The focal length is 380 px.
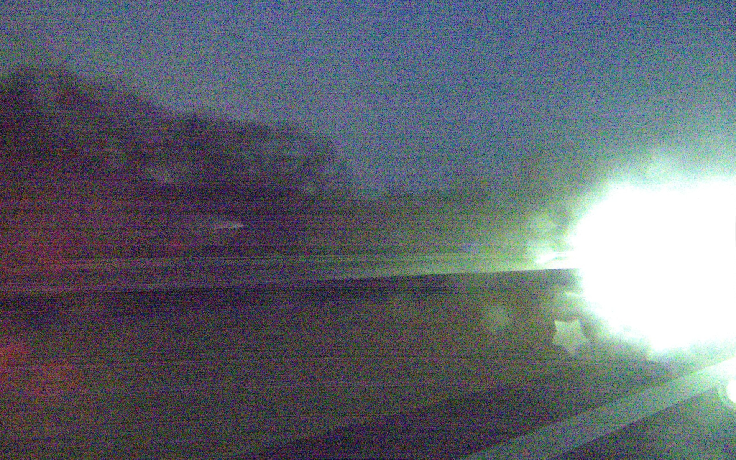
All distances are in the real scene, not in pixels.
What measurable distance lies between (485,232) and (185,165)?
3231 cm

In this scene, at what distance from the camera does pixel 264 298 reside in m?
4.90

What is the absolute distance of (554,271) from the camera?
8.09 metres

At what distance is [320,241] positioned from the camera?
29732mm

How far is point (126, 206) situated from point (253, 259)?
26.4 ft

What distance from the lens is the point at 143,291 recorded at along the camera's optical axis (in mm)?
4230

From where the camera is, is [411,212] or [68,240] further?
[411,212]

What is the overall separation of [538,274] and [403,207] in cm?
2640

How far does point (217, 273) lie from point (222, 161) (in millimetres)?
17856

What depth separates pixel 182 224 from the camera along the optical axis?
2456cm

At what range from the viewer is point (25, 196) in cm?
2072

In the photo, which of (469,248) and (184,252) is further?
(469,248)

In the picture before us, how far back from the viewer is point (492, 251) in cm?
3661

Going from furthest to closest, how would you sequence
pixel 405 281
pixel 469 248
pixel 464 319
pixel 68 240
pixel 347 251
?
pixel 469 248
pixel 347 251
pixel 68 240
pixel 405 281
pixel 464 319

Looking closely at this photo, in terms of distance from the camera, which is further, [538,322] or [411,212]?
[411,212]

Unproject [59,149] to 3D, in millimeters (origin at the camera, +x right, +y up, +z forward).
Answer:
(-23481, 6045, 28454)

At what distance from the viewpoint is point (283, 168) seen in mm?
39106

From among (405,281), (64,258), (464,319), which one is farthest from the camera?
(64,258)

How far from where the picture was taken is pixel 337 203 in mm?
30549

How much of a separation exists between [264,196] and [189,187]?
4.91m

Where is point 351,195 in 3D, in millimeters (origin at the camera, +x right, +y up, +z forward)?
(-1564, 2932, 31152)

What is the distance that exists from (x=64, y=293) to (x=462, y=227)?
35870 millimetres

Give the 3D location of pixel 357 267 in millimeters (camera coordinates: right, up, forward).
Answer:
(-868, -2206, 24961)
